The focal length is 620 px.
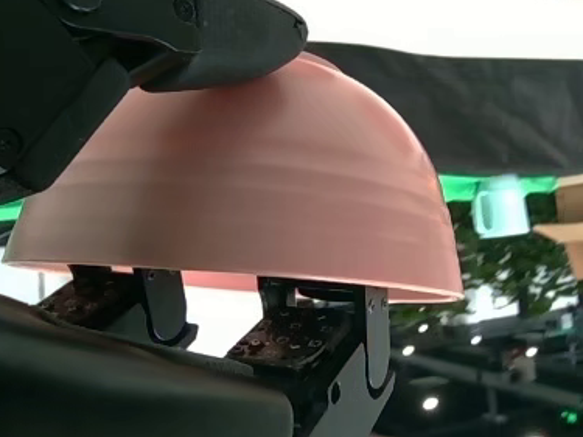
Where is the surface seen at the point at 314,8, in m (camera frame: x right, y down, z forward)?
(0.018, -0.163, 0.480)

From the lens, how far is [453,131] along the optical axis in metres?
0.86

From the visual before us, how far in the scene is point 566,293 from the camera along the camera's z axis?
12.651ft

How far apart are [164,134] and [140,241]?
0.02 meters

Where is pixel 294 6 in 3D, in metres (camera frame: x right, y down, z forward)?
(0.003, -0.162, 0.474)

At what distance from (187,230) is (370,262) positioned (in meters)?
0.04

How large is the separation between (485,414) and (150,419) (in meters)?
5.87

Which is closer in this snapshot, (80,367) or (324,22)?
(80,367)

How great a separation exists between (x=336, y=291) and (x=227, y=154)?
0.04 m

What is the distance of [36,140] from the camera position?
0.270 feet

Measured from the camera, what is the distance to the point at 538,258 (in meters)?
3.75

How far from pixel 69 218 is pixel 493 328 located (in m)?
6.11

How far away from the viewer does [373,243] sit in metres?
0.12

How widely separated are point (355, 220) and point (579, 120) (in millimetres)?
911

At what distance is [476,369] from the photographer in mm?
5851

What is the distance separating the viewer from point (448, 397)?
5822 millimetres

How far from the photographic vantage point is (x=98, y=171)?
12.2cm

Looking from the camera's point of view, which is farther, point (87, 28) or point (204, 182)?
point (204, 182)

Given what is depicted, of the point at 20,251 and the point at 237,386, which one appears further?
the point at 20,251

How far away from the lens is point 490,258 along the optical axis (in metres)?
3.72

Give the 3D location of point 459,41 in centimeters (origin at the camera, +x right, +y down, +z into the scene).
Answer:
(15.9, -16.8, 58.1)

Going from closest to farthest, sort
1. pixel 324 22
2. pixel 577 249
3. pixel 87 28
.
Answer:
pixel 87 28 < pixel 324 22 < pixel 577 249

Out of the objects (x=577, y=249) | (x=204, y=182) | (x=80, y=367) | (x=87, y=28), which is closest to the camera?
(x=80, y=367)
